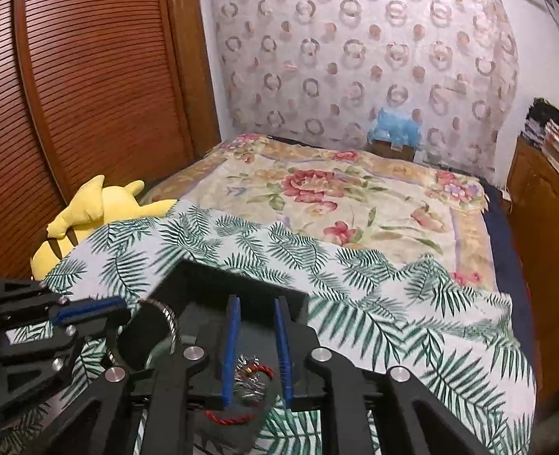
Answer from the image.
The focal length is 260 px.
Input: Report the depth value at pixel (98, 54). Use inches. Answer in JSON.
Output: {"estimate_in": 24.8}
Input: Estimate the distance from the camera to pixel (371, 118). Use inches. Answer in JSON.
Output: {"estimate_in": 66.7}
Input: Need depth of pixel (129, 326) from the camera. Use inches. Answer in JSON.
Output: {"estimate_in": 6.9}
Input: Which sits in front relative to the camera, pixel (454, 138) or pixel (421, 327)? Answer in JSON.
Output: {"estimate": "pixel (421, 327)"}
Input: Is pixel (141, 315) farther from the camera than pixel (303, 160)? Answer in JSON.
Output: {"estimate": false}
Input: Measure the straight-line distance from pixel (141, 315) to pixel (303, 160). Use inches. Answer in JSON.
Output: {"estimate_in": 44.0}
Input: distance between pixel (371, 118) and pixel (421, 327) (inches)? Answer in JSON.
Output: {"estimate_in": 71.5}
